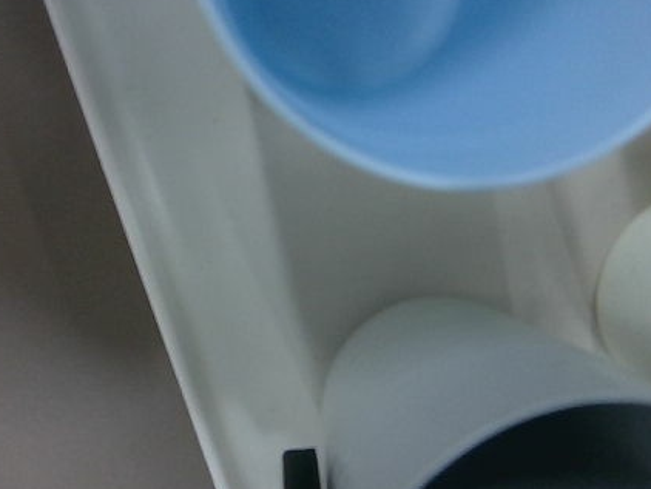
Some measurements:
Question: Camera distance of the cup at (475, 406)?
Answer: 12.4 cm

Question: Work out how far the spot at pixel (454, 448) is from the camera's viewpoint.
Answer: 11.5 cm

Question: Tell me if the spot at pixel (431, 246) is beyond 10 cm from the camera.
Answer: yes

